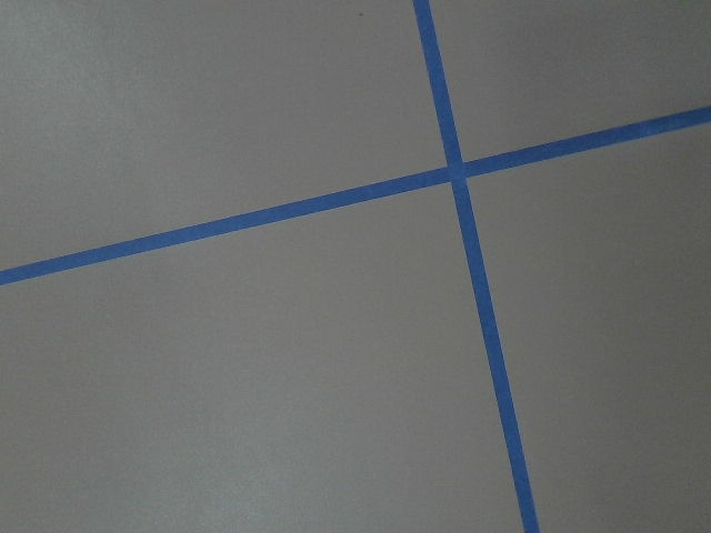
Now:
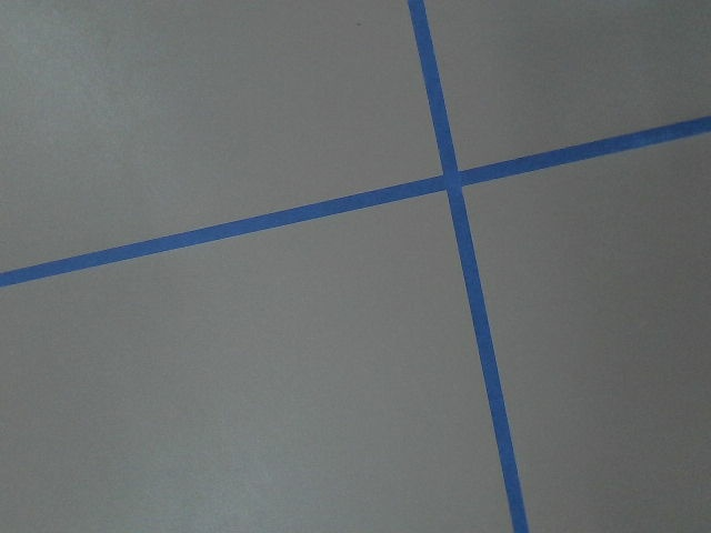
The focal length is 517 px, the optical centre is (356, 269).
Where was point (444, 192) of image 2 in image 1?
[449, 184]
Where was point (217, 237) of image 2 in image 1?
[219, 231]
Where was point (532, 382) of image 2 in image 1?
[539, 375]
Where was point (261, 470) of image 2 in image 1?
[266, 467]
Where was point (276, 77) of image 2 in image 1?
[277, 69]
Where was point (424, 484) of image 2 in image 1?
[431, 479]
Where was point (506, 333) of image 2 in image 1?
[512, 326]
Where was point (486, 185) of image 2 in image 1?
[491, 177]
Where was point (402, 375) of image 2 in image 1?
[408, 370]
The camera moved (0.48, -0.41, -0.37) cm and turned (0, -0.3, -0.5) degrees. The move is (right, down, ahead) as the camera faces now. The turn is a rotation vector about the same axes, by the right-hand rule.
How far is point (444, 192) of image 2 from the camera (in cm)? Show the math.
In image 1: (449, 184)
Lens distortion: small
Corrected for the turn = (449, 184) rotated by (0, 0.3, 0.5) degrees = (453, 185)
Shift in x = 453 - 444 = 9 px, too small to triangulate
Depth ≈ 34.2 cm
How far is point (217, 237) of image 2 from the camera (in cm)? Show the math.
In image 1: (219, 231)
Lens distortion: small
Corrected for the turn = (219, 231) rotated by (0, 0.3, 0.5) degrees = (222, 230)
Shift in y = 230 - 237 = -7 px, too small to triangulate
Depth ≈ 35.9 cm
